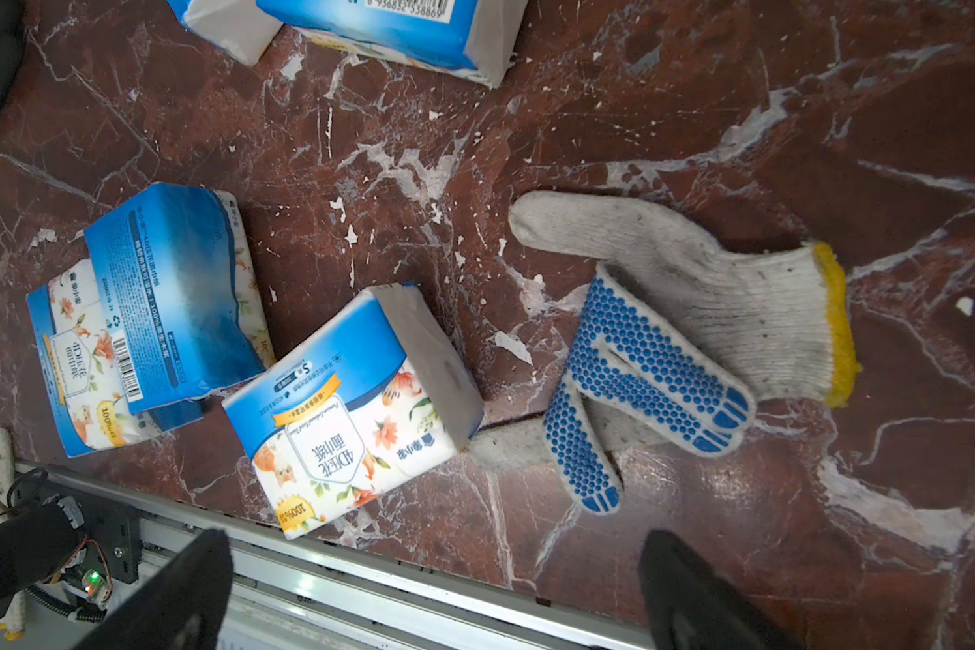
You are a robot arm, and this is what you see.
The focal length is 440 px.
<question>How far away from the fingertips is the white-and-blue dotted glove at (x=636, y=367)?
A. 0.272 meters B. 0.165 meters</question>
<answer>B</answer>
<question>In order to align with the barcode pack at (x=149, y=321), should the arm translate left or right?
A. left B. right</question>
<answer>A</answer>
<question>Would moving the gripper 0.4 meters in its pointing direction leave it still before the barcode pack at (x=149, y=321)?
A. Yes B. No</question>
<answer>B</answer>
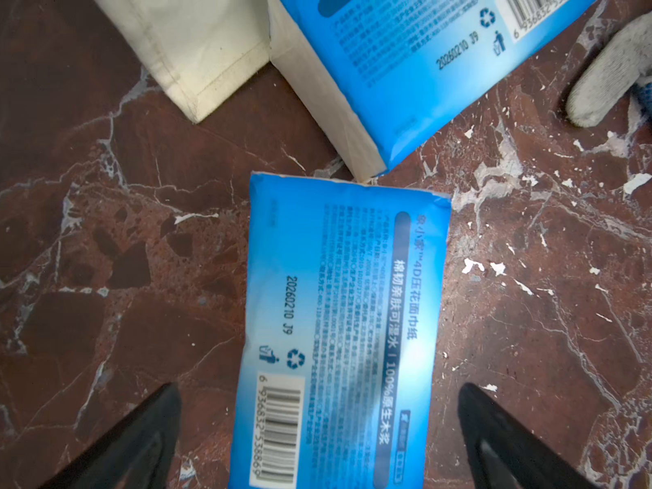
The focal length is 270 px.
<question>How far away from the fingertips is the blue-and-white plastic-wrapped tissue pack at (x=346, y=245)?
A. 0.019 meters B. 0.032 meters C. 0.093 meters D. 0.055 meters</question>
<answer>D</answer>
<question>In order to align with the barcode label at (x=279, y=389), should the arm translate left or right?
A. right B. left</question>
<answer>B</answer>
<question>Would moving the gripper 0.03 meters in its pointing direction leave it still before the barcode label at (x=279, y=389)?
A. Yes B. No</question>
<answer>B</answer>
